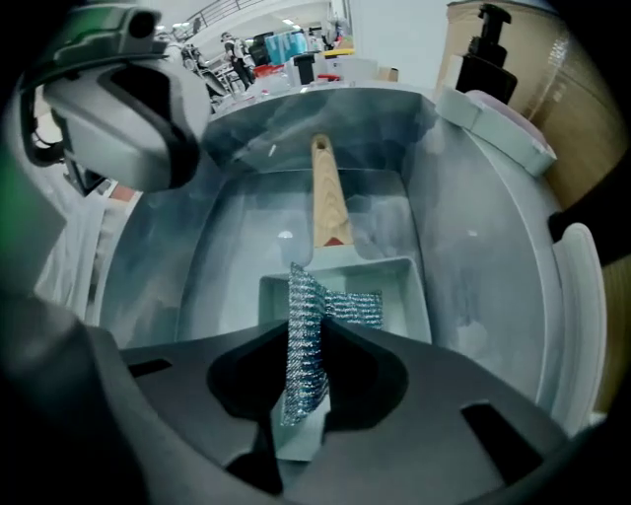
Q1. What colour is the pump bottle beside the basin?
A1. Black

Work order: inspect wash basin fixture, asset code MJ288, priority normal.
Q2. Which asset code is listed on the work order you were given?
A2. MJ288

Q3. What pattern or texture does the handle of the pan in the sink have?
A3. Wood grain

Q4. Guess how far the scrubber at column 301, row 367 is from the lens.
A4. 7.7 centimeters

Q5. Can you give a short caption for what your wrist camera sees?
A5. A gripper holds a shiny scrubber above a pan lying in a grey basin.

